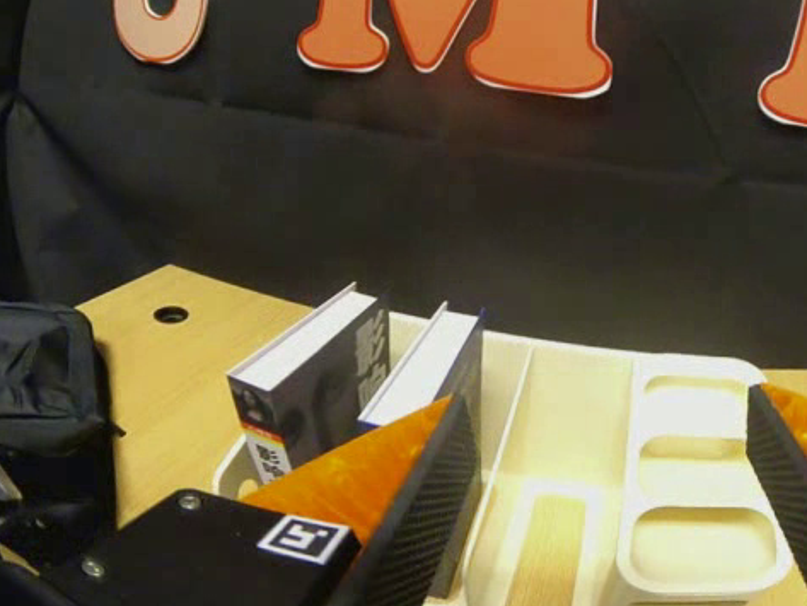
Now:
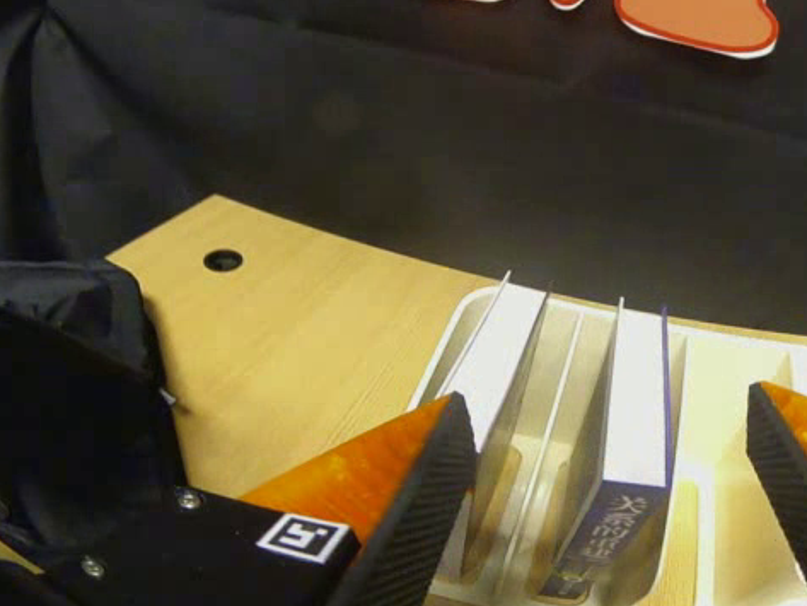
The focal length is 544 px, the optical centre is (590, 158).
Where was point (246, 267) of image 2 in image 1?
[191, 320]
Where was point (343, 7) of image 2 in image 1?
[256, 86]
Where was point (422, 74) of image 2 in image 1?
[321, 139]
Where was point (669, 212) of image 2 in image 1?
[549, 250]
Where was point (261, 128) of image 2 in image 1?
[201, 198]
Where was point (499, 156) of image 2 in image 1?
[392, 209]
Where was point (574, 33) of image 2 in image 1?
[439, 91]
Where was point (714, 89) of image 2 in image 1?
[568, 130]
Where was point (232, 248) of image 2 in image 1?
[180, 305]
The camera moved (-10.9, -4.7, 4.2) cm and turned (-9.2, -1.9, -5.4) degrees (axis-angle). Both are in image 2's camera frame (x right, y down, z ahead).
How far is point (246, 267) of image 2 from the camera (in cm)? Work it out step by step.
Same point in image 1: (191, 320)
Lens distortion: too large to triangulate
Depth: about 58.1 cm
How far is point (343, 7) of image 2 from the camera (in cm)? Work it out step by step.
Same point in image 1: (256, 86)
Lens distortion: too large to triangulate
Depth: about 48.7 cm
